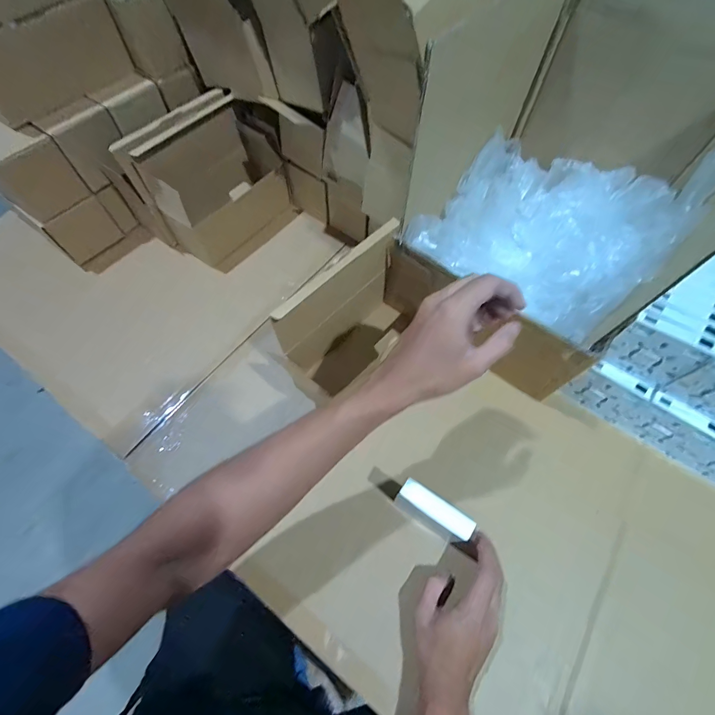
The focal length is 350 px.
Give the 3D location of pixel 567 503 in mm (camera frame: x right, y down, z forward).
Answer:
(294, 206, 493)

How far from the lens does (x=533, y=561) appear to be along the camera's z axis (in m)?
0.46

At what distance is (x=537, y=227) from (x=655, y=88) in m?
0.22

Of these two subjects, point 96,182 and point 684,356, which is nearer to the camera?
point 684,356

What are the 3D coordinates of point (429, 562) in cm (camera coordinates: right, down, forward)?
(8.9, 25.3, 43.5)

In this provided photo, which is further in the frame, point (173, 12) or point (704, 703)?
point (173, 12)

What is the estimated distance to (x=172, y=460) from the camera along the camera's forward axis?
50.5cm

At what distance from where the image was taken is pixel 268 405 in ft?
1.83

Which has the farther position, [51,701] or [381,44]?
[381,44]

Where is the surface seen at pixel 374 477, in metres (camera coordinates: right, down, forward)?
(0.023, 0.165, 0.486)

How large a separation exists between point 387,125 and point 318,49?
0.445 feet

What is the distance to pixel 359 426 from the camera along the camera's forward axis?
0.30 metres

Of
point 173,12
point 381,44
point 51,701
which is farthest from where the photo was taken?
point 173,12

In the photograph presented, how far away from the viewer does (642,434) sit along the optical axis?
512 mm

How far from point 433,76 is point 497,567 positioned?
1.818ft

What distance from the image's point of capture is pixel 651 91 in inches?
18.02

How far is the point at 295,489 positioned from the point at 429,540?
0.733 ft

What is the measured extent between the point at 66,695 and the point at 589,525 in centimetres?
54.8

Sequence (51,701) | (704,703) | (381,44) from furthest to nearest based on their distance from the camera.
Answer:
1. (704,703)
2. (381,44)
3. (51,701)

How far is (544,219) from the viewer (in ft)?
1.55

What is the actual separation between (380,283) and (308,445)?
1.104 feet

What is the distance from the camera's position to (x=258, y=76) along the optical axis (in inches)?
20.34

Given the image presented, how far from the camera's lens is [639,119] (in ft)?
1.57
